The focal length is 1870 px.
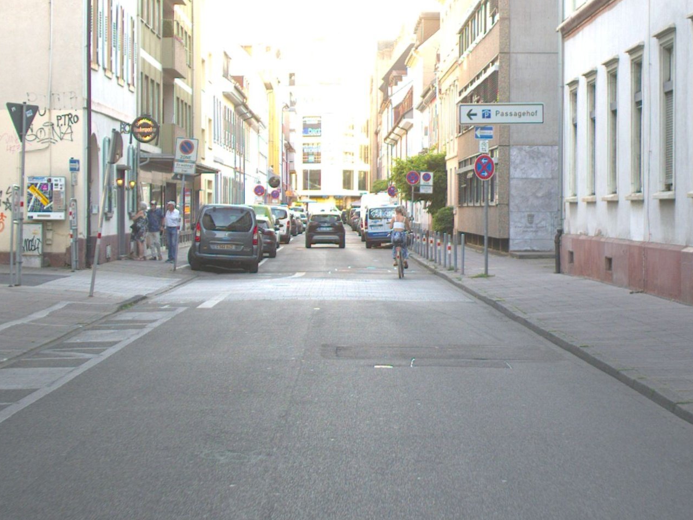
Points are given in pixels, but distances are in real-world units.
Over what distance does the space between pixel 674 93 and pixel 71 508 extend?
2293 cm

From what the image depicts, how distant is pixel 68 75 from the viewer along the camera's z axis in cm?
4548

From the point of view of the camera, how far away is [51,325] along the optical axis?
87.8 ft

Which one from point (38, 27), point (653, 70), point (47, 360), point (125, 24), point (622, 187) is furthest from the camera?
point (125, 24)

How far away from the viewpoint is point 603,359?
20418 millimetres

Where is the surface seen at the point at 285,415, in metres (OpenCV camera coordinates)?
(-0.47, 1.19, 14.39)

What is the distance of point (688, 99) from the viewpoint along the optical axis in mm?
30459

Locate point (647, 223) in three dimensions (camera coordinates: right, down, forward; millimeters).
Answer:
(5516, -673, 34115)

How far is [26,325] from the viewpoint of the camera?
87.1 feet

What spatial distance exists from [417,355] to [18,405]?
20.7 ft

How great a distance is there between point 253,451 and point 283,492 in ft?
5.81

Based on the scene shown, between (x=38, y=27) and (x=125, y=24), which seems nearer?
(x=38, y=27)

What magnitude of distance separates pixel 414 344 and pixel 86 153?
24.6 metres

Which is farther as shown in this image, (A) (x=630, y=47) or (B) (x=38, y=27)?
(B) (x=38, y=27)

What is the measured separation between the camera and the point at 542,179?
61.8 meters

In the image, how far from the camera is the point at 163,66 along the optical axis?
60278 millimetres

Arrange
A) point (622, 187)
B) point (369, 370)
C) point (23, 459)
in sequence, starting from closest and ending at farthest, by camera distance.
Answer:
point (23, 459) < point (369, 370) < point (622, 187)

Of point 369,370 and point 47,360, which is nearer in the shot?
point 369,370

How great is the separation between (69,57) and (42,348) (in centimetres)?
2365

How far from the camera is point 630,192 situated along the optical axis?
122 feet

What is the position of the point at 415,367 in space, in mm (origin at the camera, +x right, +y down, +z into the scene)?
(705, 1099, 19216)

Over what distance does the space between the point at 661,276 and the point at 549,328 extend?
23.9 ft

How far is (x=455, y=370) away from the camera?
746 inches
